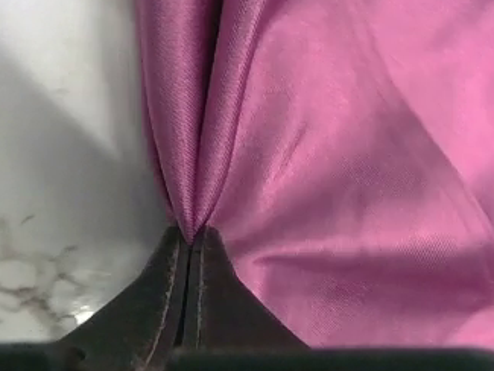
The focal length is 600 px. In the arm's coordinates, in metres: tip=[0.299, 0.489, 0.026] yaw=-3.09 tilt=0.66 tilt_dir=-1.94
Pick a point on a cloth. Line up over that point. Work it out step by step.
Cloth: pixel (418, 11)
Where the gripper would land: (186, 230)
Offset right in the image ~ 0.067 m
Offset up in the image ~ 0.055 m
Image right, in the arm's axes = (cos(yaw), sin(yaw)) = (cos(-3.09), sin(-3.09)) = (-0.999, -0.052)
Image up, in the arm's axes = (-sin(yaw), cos(yaw)) = (0.052, -0.999)
Move = offset right * image right + offset up * image up = 0.067 * (-0.999, -0.052) + 0.055 * (0.052, -0.999) = (-0.064, -0.058) m
Goal = tip + move = (0.299, 0.489) + (-0.064, -0.058) = (0.235, 0.431) m
Distance to move = sqrt((-0.064)**2 + (-0.058)**2) = 0.086 m
Lined up to begin with (within 0.02 m)? 0.086 >= 0.02, so no
